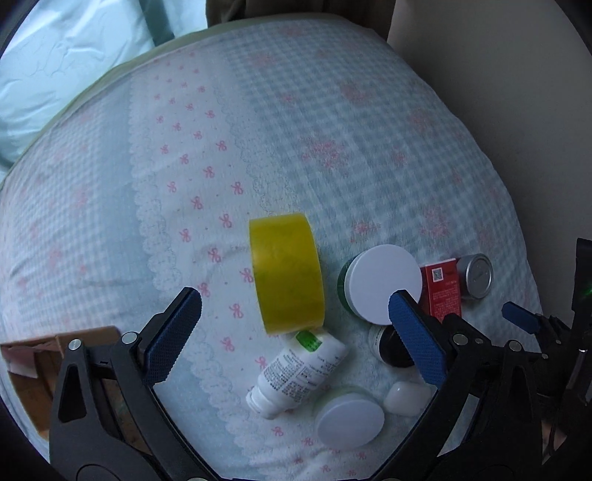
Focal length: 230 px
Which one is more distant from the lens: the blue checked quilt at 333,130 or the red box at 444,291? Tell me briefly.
Farther: the blue checked quilt
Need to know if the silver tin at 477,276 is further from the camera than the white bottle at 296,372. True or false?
True
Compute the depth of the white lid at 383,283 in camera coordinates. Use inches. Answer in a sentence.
I'd estimate 6in.
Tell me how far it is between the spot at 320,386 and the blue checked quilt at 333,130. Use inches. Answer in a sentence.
It comes to 11in.
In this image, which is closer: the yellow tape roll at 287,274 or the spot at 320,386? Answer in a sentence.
I'd say the yellow tape roll at 287,274.
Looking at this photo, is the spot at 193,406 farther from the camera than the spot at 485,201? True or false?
False
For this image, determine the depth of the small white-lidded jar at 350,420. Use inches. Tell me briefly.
Roughly 6in.
